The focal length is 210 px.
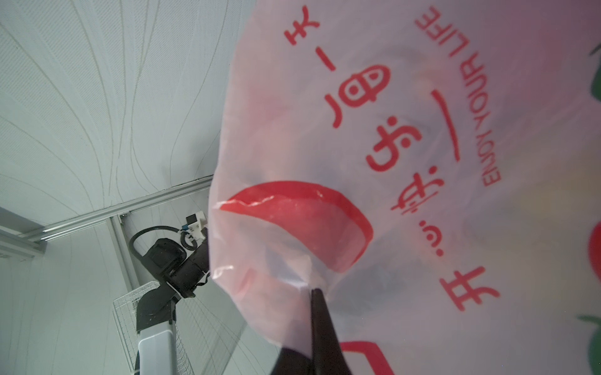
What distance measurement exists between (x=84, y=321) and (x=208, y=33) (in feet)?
2.55

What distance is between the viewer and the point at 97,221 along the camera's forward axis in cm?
67.0

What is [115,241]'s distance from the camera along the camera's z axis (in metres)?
0.68

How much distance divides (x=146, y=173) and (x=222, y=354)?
1.949 ft

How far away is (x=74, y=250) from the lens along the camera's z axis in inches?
24.80

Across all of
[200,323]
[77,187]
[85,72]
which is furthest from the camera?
[200,323]

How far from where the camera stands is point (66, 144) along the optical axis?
1.434 ft

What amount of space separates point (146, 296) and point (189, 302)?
334 millimetres

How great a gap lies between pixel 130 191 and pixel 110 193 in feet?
0.17

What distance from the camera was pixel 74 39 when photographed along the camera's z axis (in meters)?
0.31

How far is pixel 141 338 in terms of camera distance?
0.38 m

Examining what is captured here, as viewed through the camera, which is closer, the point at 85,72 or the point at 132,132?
the point at 85,72

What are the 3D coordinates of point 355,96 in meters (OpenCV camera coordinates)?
(0.022, -0.038, 0.096)

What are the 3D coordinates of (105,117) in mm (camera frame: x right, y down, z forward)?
(-414, -131, 432)

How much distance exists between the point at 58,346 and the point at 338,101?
901 mm

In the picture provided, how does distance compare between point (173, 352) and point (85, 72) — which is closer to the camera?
point (85, 72)

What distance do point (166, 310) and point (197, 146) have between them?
44.3cm

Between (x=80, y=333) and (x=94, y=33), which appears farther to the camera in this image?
(x=80, y=333)

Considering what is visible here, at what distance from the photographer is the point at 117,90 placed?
402mm

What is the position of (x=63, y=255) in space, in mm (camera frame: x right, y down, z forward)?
(-714, 192, 618)

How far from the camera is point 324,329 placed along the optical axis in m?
0.06

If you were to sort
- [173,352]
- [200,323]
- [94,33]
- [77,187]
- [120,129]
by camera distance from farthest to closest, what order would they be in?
[200,323]
[77,187]
[120,129]
[173,352]
[94,33]

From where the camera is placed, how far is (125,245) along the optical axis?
680 millimetres
